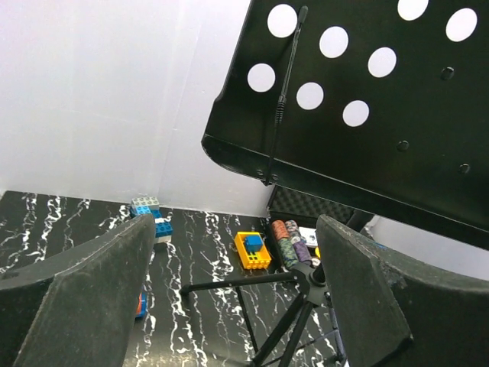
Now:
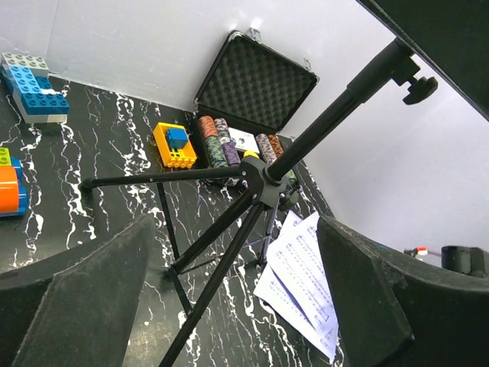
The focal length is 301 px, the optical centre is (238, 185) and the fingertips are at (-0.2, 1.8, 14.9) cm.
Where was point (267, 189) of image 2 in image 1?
[313, 290]
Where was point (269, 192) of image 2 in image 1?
[315, 292]
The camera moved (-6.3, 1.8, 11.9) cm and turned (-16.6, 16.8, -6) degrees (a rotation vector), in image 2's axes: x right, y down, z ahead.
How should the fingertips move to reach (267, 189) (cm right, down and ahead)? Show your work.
Same point in image 1: (313, 290)
Lens distortion: small
Without the rotation = (313, 290) rotated by (16.6, -16.8, 6) degrees = (215, 199)
Parallax in x = 215 − 267 = -52 px
Pixels from centre = 215 − 238 = -23 px
Depth = (focal length × move right − pixels from centre × move ahead) ÷ parallax = (301 × (-6.3) − (-23) × 11.9) ÷ (-52) = (-1896.3 − (-273.7)) ÷ (-52) = -1622.6 ÷ (-52) = 31.2 cm
Right of the camera = (x − centre x) × depth ÷ focal length = (267 − 238) × 31.2 ÷ 301 = 3.0 cm
Down from the camera = (y − centre y) × depth ÷ focal length = (189 − 185) × 31.2 ÷ 301 = 0.4 cm
Offset = (right, down, depth) − fingertips = (3.0, 0.4, 31.2) − (-0.2, 1.8, 14.9) = (3.2, -1.4, 16.3) cm
Between the fingers? no
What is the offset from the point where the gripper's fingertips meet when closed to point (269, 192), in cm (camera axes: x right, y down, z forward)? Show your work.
Same point in image 1: (315, 292)
Lens distortion: small
Without the rotation = (315, 292) rotated by (16.6, -16.8, 6) degrees = (217, 201)
Parallax in x = 217 − 269 = -52 px
Pixels from centre = 217 − 238 = -21 px
Depth = (focal length × move right − pixels from centre × move ahead) ÷ parallax = (301 × (-6.3) − (-21) × 11.9) ÷ (-52) = (-1896.3 − (-249.9)) ÷ (-52) = -1646.4 ÷ (-52) = 31.7 cm
Right of the camera = (x − centre x) × depth ÷ focal length = (269 − 238) × 31.7 ÷ 301 = 3.3 cm
Down from the camera = (y − centre y) × depth ÷ focal length = (192 − 185) × 31.7 ÷ 301 = 0.7 cm
Offset = (right, down, depth) − fingertips = (3.3, 0.7, 31.7) − (-0.2, 1.8, 14.9) = (3.5, -1.1, 16.8) cm
Between the fingers? no
